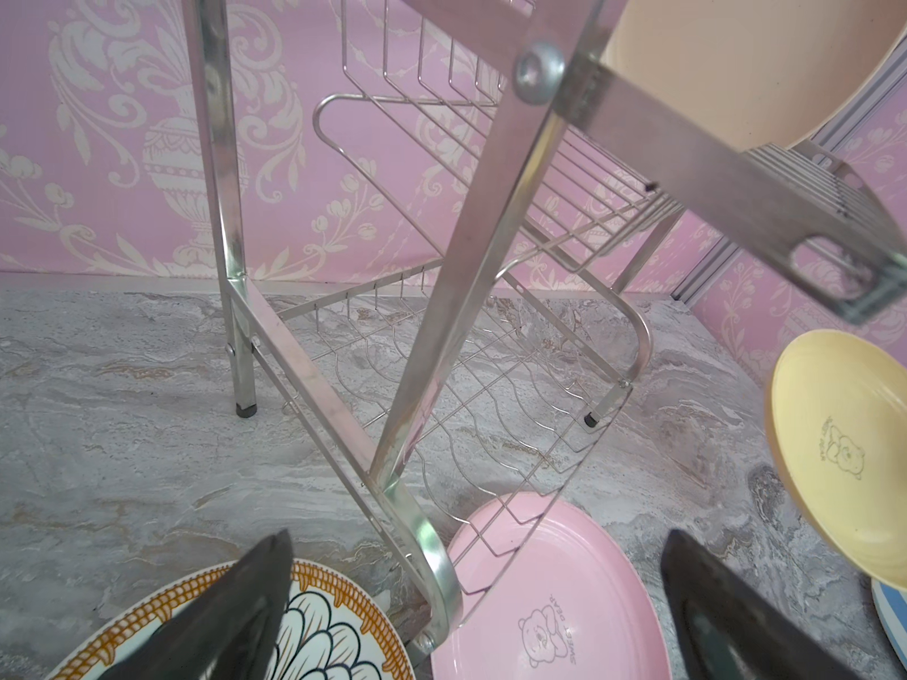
Where the dish rack at pixel (441, 374) currently is, that's where the yellow plate at pixel (856, 426) should go; what's the move in the camera's left/right, up/down and forward/back directions? In centimetres, please. No need to be exact. Count right and up and forward as positive. (-36, +7, -21)
With the pink plate at pixel (566, 619) as reference, answer right or left: where is the petal-patterned plate at pixel (339, 638) in the image? left
Look at the dish rack at pixel (441, 374). Is the pink plate at pixel (566, 619) closer to the camera than that, or farther? farther
Should the yellow plate at pixel (856, 426) go down or up in the frame in order to reach the petal-patterned plate at pixel (339, 638)? down
Which way, closer to the camera or farther from it, must the petal-patterned plate at pixel (339, 638) be carried to arrive at the dish rack at pixel (441, 374)? closer
As seen in the frame, should the yellow plate at pixel (856, 426) be carried up or down to reach the pink plate at pixel (566, 619)? down
